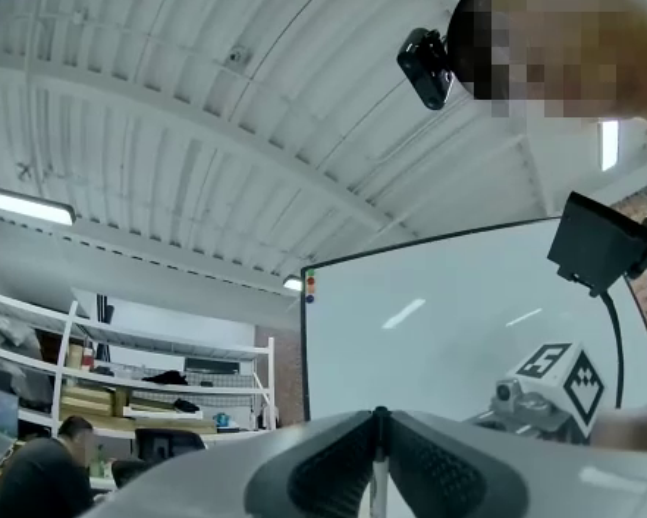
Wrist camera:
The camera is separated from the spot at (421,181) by 1.821 metres.
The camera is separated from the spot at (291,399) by 3.914 metres.
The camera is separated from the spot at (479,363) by 0.444 metres.
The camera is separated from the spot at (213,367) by 2.469 metres.
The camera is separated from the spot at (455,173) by 1.672 metres.
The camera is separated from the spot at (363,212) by 1.919 metres.
